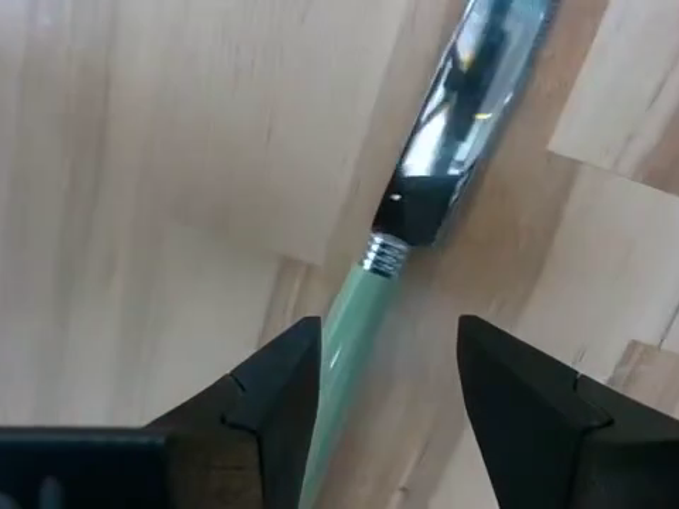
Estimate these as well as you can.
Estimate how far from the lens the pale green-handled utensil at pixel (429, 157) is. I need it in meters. 0.115 meters
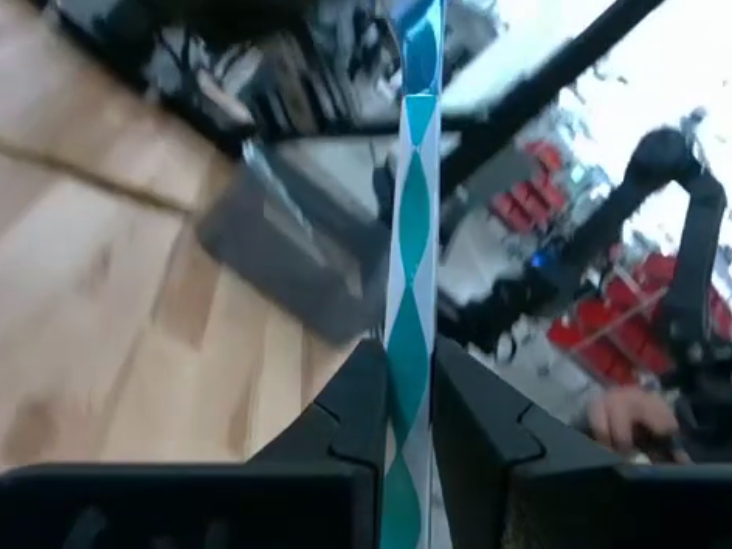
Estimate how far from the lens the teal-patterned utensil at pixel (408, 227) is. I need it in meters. 0.099 meters
